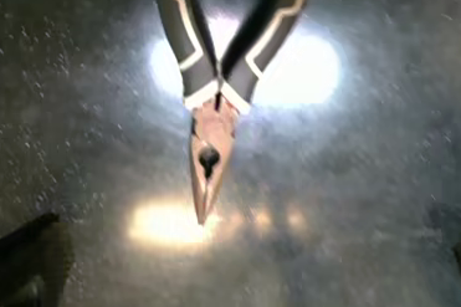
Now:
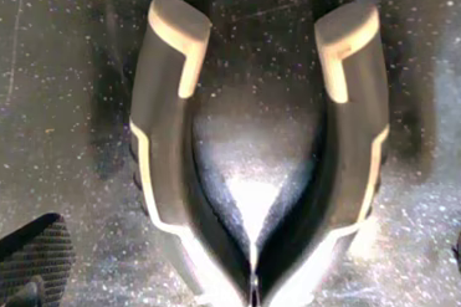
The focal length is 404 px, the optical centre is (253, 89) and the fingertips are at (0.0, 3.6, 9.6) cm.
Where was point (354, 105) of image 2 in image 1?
out of view
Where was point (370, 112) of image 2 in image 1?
out of view
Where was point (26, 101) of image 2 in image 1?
out of view
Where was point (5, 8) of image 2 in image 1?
out of view
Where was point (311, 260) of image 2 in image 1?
[263, 34]
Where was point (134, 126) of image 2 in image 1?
out of view
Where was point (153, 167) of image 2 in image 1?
out of view
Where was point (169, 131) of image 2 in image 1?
out of view
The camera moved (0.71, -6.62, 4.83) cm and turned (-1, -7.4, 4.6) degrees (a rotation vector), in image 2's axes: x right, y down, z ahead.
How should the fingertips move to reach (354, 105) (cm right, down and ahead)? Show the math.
In image 1: out of view, so can't triangulate
Depth by eye ≈ 8.0 cm
Right of the camera = (x − centre x) × depth ÷ focal length = (354 − 253) × 8.0 ÷ 404 = 2.0 cm
Down from the camera = (y − centre y) × depth ÷ focal length = (105 − 89) × 8.0 ÷ 404 = 0.3 cm
Offset = (right, down, depth) − fingertips = (2.0, 0.3, 8.0) − (0.0, 3.6, 9.6) = (2.0, -3.3, -1.6) cm
Would the fingertips close on that exact spot? no
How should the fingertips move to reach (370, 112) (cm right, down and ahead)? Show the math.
In image 1: out of view, so can't triangulate
Depth by eye ≈ 8.1 cm
Right of the camera = (x − centre x) × depth ÷ focal length = (370 − 253) × 8.1 ÷ 404 = 2.3 cm
Down from the camera = (y − centre y) × depth ÷ focal length = (112 − 89) × 8.1 ÷ 404 = 0.5 cm
Offset = (right, down, depth) − fingertips = (2.3, 0.5, 8.1) − (0.0, 3.6, 9.6) = (2.3, -3.1, -1.5) cm
Would the fingertips close on that exact spot? no
